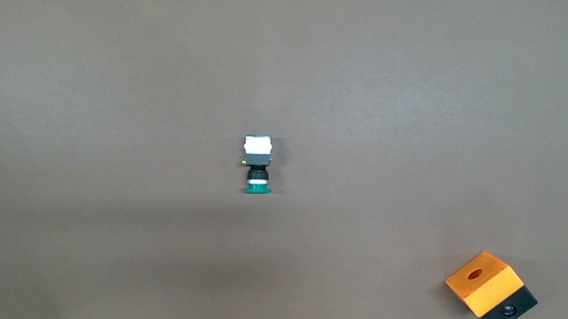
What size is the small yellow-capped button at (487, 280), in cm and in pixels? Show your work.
Actual size ≈ 7.5 cm
Endpoints: (461, 300), (508, 265)
Apparent size = √((508 - 461)² + (300 - 265)²) = 59 px
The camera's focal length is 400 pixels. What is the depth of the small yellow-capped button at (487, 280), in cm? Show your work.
Distance from the camera = focal length × actual size / apparent size = 400 × 7.5 / 59 = 50.8 cm
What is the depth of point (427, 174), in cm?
56.1
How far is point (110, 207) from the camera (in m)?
0.588
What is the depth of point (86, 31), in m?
0.547
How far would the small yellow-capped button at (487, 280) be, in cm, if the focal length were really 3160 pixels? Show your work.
Distance from the camera = focal length × actual size / apparent size = 3160 × 7.5 / 59 = 401.7 cm
